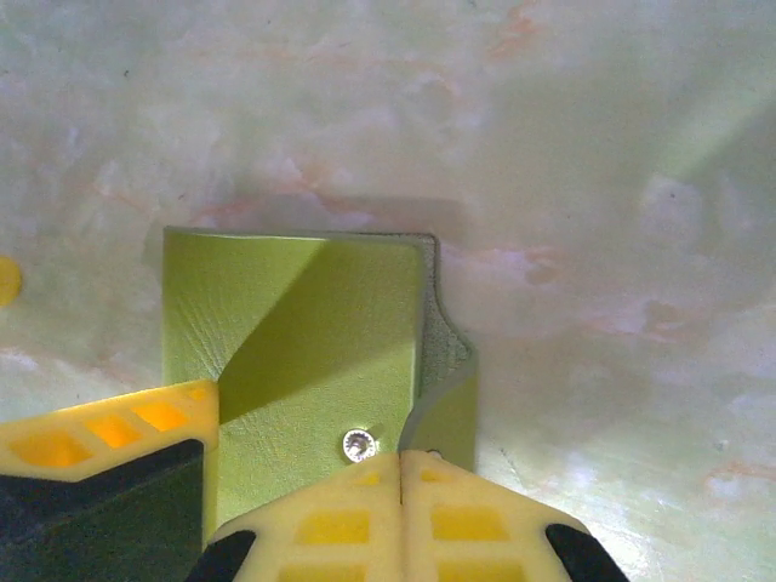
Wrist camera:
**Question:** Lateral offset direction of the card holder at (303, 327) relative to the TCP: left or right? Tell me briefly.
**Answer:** left

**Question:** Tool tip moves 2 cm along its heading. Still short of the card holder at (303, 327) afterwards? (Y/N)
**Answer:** Y.

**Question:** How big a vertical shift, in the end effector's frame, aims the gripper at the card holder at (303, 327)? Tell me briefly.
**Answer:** Roughly 1.5 cm up.

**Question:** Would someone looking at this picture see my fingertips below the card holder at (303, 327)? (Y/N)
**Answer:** Y.

